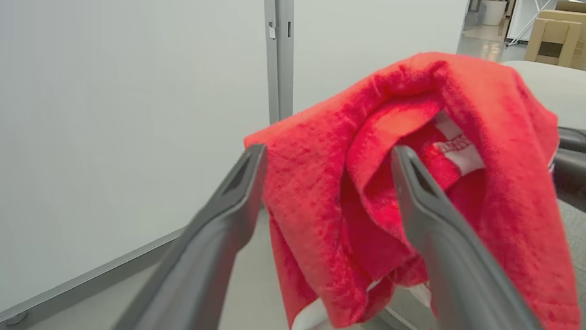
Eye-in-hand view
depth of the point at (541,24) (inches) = 83.8
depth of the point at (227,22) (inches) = 23.9
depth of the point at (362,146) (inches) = 5.0
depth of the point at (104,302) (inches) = 26.2
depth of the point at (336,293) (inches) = 5.3
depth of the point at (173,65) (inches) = 22.7
